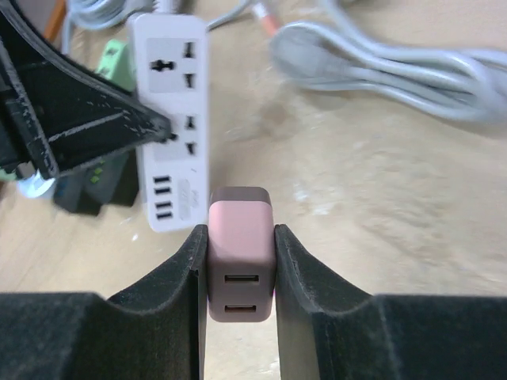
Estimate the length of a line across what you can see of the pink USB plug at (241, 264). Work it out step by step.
Actual span: about 5.5 cm
Endpoints: (241, 187), (241, 321)
Span in the image = 321 - 187 = 134 px
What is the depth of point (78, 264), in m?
0.400
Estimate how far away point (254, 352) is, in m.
0.275
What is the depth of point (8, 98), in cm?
17.8
